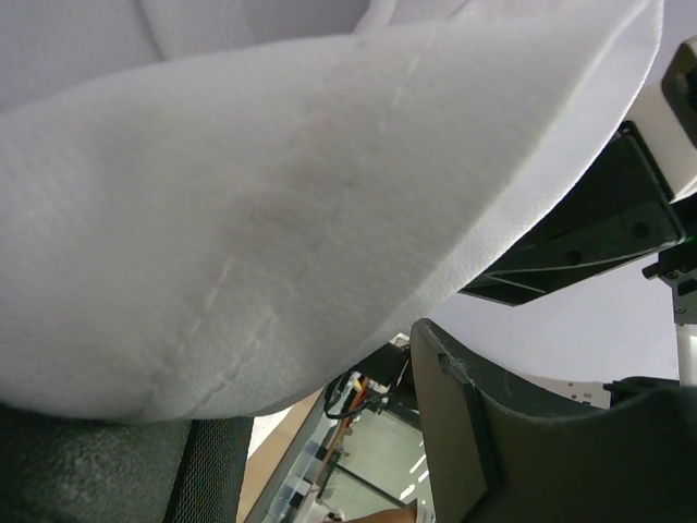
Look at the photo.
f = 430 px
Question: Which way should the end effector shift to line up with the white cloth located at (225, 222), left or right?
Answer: Left.

